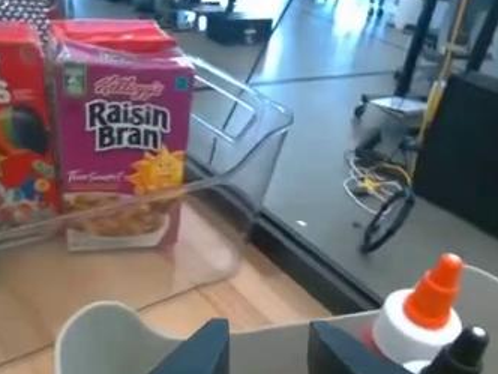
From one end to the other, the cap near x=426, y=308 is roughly 3 cm.
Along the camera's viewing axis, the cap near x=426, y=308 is 17 cm out.
